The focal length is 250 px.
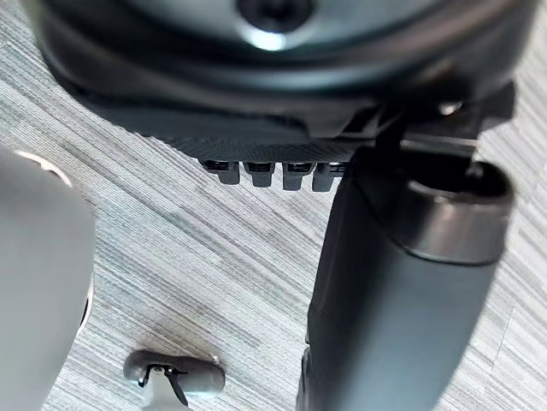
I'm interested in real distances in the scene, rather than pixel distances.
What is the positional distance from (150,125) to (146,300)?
21.96 inches

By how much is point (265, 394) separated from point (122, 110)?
0.66m

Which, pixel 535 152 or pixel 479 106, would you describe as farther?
pixel 535 152

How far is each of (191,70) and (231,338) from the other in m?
0.59

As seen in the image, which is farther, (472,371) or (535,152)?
(535,152)

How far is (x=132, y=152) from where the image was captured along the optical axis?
21.14 inches

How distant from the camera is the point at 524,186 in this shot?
867 millimetres

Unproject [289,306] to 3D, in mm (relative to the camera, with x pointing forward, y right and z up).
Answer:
(596, 11, -206)

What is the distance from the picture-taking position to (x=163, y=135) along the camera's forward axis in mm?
63

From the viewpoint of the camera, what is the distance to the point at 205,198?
0.57m

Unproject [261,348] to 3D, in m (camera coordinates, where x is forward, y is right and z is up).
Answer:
(0.571, -0.051, -0.289)

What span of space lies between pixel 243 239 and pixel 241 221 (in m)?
0.04

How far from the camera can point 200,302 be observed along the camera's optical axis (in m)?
0.55

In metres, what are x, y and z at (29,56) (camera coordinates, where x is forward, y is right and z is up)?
(0.499, -0.519, 0.331)

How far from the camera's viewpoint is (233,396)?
1.790 feet

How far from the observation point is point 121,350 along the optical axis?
1.643ft

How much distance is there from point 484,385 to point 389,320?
991 mm

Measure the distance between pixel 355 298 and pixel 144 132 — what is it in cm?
6.2

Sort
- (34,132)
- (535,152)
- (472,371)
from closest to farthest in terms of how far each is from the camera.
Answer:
(34,132) → (472,371) → (535,152)

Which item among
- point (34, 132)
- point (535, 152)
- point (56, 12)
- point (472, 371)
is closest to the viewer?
point (56, 12)

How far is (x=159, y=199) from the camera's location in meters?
0.54

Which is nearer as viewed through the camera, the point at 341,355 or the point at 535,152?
the point at 341,355

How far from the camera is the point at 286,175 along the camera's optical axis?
0.12 m
